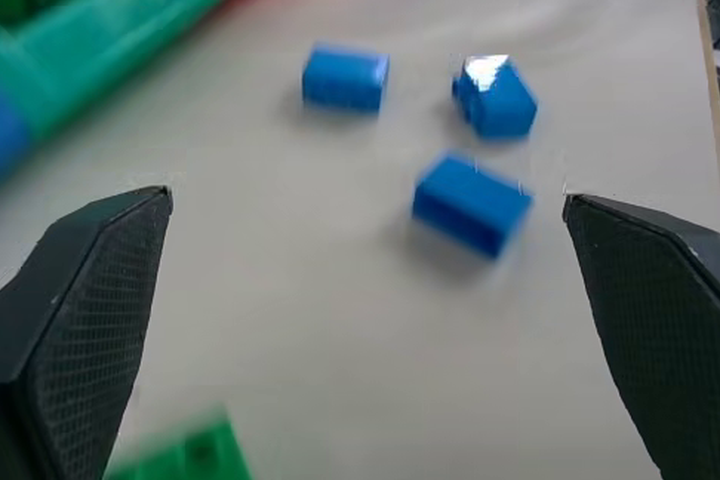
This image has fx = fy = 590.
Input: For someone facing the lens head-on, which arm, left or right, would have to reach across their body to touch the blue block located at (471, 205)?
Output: Right.
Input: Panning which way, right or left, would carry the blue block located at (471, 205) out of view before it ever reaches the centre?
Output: Left.
